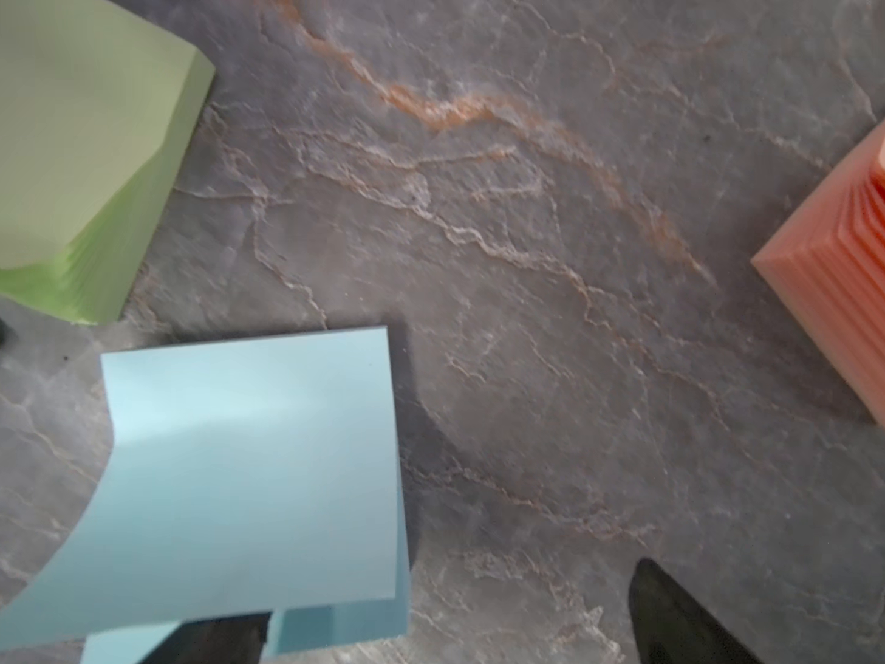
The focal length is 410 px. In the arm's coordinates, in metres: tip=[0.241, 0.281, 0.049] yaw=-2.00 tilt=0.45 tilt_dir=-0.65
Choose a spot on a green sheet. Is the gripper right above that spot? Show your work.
Green sheet: at (32, 110)
Where the gripper would land: (436, 517)
Gap right in the image ≈ -0.105 m
Gap up in the image ≈ 0.107 m
Image right, in the arm's axes = (cos(yaw), sin(yaw)) = (cos(-2.00), sin(-2.00)) = (-0.416, -0.909)
Image up, in the arm's axes = (-sin(yaw), cos(yaw)) = (0.909, -0.416)
Move = gap right × image right + gap up × image up = -0.105 × (-0.416, -0.909) + 0.107 × (0.909, -0.416) = (0.141, 0.051) m
Target = tip + move = (0.241, 0.281) + (0.141, 0.051) = (0.382, 0.332) m
Distance to move = √(0.141² + 0.051²) = 0.150 m
Lined up (within 0.02 m)? 0.150 ≥ 0.02, so no
